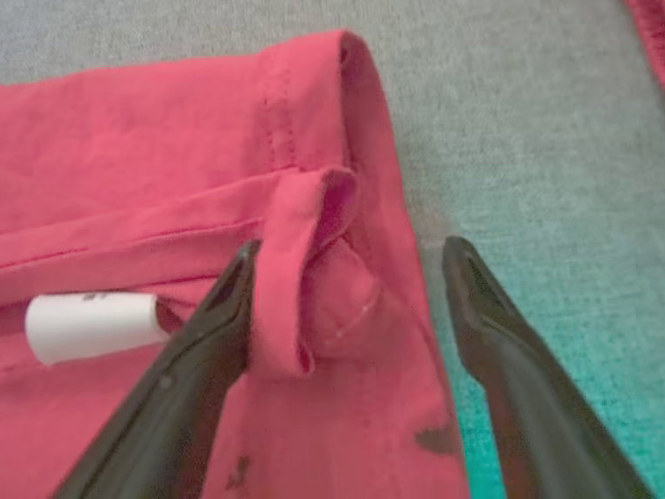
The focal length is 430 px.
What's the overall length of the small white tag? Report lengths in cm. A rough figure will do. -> 3 cm.
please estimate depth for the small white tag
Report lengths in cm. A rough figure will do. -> 9 cm.
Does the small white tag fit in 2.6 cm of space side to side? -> Yes.
